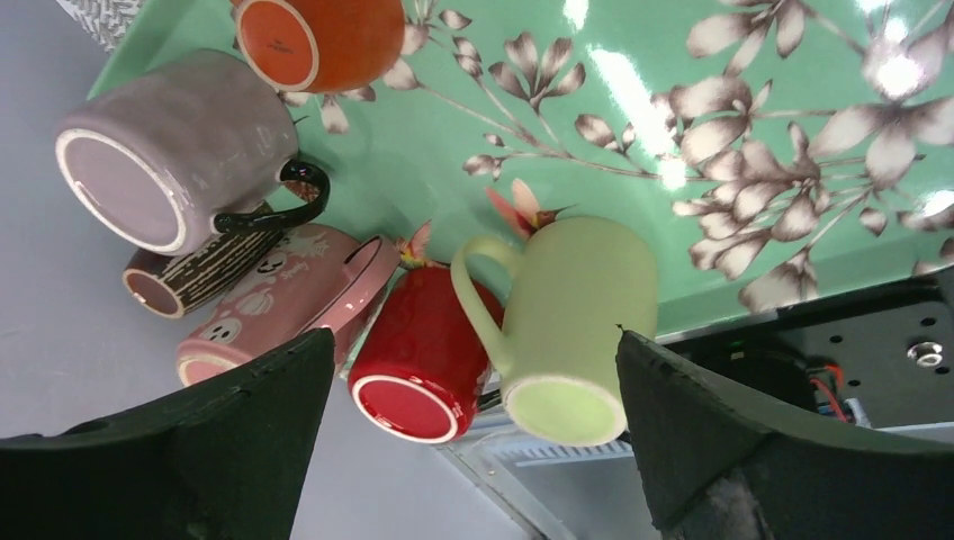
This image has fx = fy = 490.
Query: How far do the arm's fingertips sit from the pink mug at (313,287)?
(A) 14.1 inches (B) 7.0 inches (C) 9.9 inches (D) 20.1 inches
Result: (B) 7.0 inches
Query: How far do I need to slide sideways to line up with the lavender mug at (177,146)?
(A) left 5.6 inches (B) right 5.6 inches
Result: (A) left 5.6 inches
Query: if the hand moves 2 inches straight ahead, does it still fall short of the brown cup at (173,284)
(A) No (B) Yes
Result: (B) Yes
Query: need to line the fingers up with the green tray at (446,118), which way, left or right?
(A) right (B) left
Result: (B) left
Query: Determine the left-right offset of the brown cup at (173,284) from the fingertips.
(A) left 7.1 inches (B) right 7.1 inches
Result: (A) left 7.1 inches
